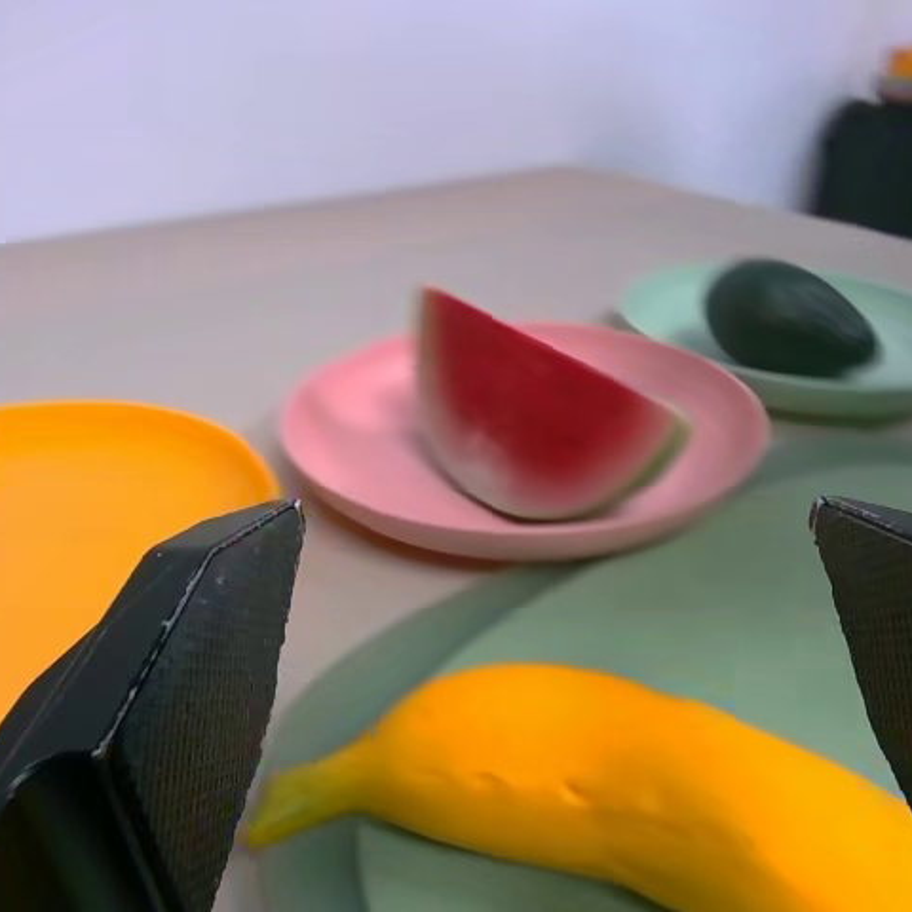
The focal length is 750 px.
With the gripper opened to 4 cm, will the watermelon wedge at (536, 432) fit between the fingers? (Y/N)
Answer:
N.
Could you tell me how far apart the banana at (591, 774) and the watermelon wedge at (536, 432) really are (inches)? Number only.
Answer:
5.6
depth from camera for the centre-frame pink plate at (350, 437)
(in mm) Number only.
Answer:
316
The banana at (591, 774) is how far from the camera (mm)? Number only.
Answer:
152
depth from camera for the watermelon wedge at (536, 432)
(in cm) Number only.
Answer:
27.3
